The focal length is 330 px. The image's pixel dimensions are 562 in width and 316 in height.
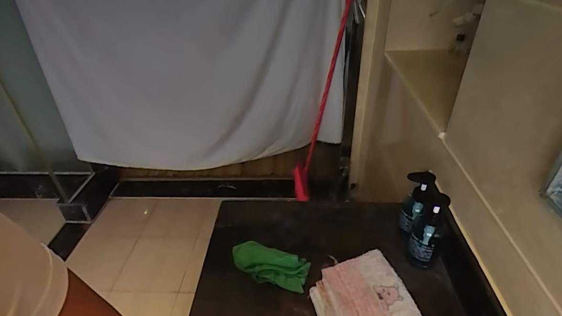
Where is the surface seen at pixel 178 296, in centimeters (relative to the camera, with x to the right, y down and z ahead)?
(-43.4, 58.7, 138.1)

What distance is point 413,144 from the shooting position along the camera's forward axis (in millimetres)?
1551

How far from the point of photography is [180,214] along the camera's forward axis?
175.5 cm

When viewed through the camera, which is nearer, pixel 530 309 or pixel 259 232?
pixel 530 309

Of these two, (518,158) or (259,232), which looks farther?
(259,232)

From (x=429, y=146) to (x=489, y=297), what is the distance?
3.546 feet

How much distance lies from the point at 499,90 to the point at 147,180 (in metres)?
1.790

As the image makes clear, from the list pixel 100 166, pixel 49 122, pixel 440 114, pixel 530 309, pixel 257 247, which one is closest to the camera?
pixel 530 309

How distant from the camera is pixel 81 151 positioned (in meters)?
1.704

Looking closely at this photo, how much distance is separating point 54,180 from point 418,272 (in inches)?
72.68

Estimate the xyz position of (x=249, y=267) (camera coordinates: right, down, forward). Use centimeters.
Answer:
(-6.1, 21.5, 64.0)

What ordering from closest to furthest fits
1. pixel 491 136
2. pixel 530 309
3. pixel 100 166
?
1. pixel 530 309
2. pixel 491 136
3. pixel 100 166

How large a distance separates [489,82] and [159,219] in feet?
5.418

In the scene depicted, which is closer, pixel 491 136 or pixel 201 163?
pixel 491 136

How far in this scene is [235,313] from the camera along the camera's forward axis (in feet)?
1.943

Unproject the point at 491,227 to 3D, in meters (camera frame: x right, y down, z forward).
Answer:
(0.388, 0.128, 0.601)

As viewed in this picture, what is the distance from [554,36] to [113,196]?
2.027 m

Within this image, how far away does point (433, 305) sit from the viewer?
60.4cm

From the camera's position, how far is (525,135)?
18.49 inches

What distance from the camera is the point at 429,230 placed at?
2.059 feet

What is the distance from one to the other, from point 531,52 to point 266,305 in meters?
0.585

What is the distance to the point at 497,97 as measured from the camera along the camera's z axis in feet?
1.778

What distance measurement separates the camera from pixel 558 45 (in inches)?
15.94
